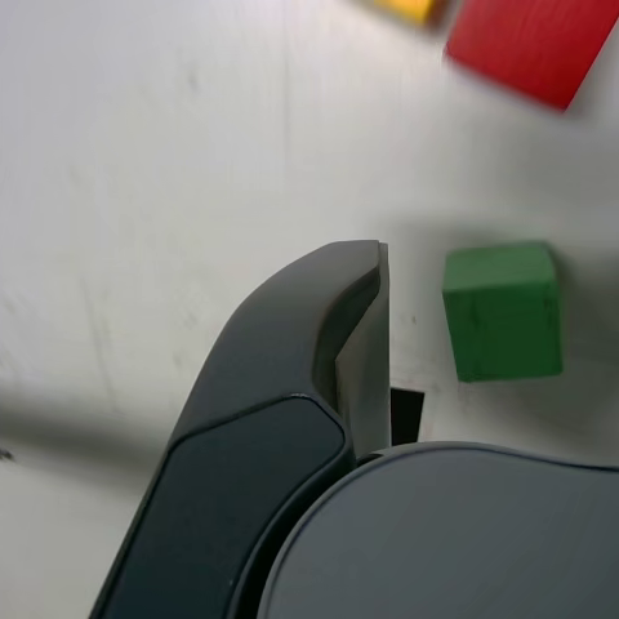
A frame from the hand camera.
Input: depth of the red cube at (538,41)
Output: around 13.7 centimeters
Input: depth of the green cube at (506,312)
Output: around 16.6 centimeters
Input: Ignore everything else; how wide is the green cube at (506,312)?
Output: around 3.7 centimeters
